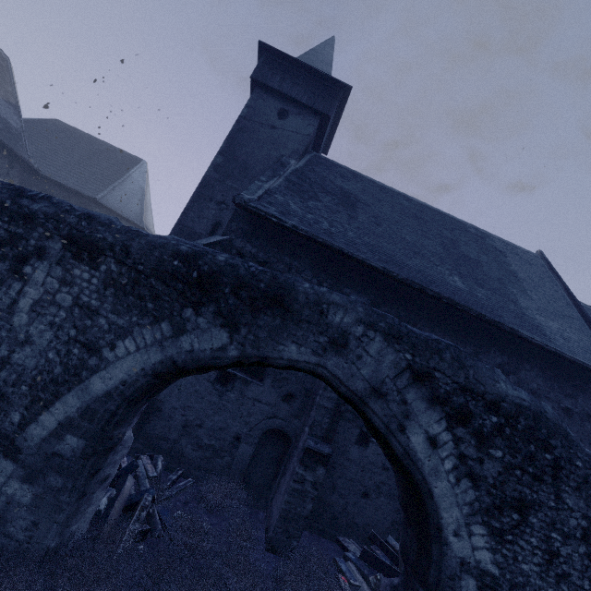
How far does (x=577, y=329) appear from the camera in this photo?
10617mm

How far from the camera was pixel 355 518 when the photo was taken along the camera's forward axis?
7.72 meters

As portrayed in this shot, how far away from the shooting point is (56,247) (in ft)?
14.1

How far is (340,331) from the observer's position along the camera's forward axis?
418 centimetres

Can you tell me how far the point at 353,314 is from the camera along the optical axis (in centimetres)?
425

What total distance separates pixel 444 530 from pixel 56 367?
5.49 m

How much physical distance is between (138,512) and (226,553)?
168 cm

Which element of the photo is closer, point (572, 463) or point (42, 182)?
point (572, 463)

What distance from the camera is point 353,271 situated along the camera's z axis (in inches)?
355

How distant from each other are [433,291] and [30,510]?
920 cm

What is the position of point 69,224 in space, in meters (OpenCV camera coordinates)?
(-3.34, -1.04, 4.37)

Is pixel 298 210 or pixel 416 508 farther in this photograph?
pixel 298 210

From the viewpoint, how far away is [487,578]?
3.63 meters

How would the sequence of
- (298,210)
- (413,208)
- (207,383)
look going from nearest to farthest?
(207,383) < (298,210) < (413,208)

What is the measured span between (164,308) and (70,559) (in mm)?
3259

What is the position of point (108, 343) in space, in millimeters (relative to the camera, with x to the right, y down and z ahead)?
(-2581, 656, 4078)

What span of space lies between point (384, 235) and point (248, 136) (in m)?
6.99

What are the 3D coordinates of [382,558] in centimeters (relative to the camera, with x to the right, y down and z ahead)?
(206, 620, 697)

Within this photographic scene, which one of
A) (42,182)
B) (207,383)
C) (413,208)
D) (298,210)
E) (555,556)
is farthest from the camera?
(42,182)

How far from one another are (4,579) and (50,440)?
1359 millimetres

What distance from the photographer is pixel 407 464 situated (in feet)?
12.7

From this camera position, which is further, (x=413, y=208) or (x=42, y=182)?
(x=42, y=182)

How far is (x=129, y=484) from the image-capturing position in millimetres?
5320
